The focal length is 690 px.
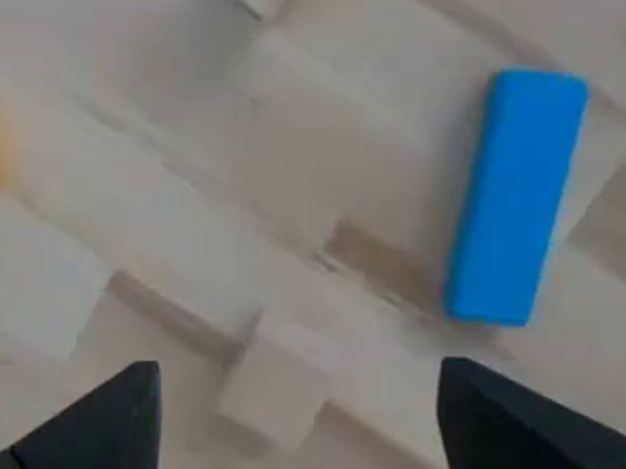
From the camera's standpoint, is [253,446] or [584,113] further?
[253,446]

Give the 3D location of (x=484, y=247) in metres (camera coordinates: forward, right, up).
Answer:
(0.217, 0.052, -0.004)

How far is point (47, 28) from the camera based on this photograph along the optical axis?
0.224 meters

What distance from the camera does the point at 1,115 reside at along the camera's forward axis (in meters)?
0.230

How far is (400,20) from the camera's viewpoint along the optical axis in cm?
22.0

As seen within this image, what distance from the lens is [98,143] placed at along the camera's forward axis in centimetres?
23.0

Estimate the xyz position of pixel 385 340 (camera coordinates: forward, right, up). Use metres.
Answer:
(0.236, 0.024, -0.036)

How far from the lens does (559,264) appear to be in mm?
229

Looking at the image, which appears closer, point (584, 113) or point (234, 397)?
point (584, 113)

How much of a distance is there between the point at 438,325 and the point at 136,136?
12.0cm

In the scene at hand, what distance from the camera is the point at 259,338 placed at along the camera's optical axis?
238 mm

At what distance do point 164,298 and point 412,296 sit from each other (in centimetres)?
8.5

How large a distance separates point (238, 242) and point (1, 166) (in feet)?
0.290

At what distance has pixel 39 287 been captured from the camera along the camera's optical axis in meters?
0.239

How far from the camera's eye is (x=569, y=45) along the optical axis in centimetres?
21.9

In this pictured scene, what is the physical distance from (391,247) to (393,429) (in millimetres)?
65

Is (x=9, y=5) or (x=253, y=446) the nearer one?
(x=9, y=5)

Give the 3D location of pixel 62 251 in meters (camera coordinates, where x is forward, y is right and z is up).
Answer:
(0.237, -0.089, -0.006)

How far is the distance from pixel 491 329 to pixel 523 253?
0.104ft

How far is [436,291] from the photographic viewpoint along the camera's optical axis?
0.764 ft

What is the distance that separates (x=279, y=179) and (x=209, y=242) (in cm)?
3.2
